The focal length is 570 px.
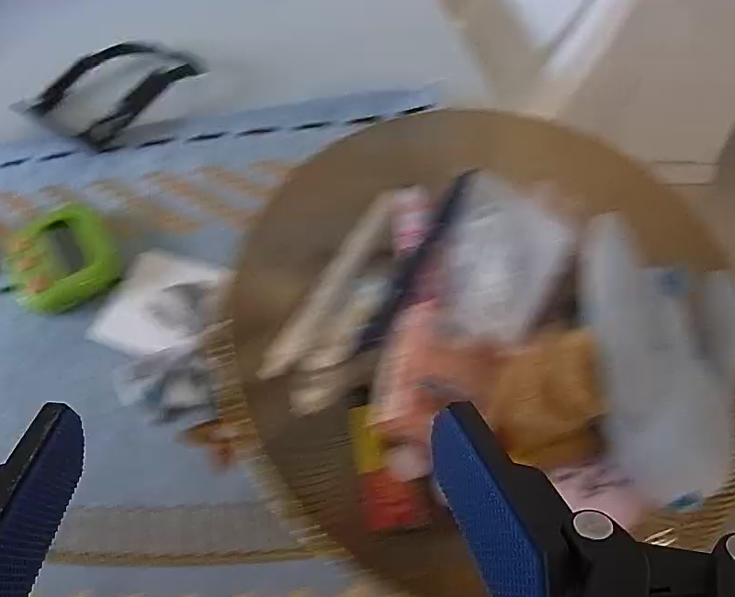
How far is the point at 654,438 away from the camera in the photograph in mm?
195

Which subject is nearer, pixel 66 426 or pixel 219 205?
pixel 66 426

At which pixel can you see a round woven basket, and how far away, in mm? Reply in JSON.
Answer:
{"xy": [285, 254], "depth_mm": 274}

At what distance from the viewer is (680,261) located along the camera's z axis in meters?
0.281

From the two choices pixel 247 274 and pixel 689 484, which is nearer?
pixel 689 484

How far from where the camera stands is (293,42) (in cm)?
48.0

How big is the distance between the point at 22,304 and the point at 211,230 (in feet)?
0.433

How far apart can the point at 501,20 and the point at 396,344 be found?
0.641m

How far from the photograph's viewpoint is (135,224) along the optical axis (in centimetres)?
34.8

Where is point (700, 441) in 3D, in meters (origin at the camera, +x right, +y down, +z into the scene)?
(0.133, 0.056, 0.190)

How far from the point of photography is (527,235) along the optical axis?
241mm

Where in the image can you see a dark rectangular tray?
(115, 94)

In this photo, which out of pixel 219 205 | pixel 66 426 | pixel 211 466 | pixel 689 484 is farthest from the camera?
pixel 219 205

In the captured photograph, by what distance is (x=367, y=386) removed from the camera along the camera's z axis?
0.265m

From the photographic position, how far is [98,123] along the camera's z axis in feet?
1.198

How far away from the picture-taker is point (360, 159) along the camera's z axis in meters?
0.305

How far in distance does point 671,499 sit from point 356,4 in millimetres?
524

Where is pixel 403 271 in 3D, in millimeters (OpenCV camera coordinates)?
(18, -13, 282)

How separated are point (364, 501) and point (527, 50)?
0.592 meters
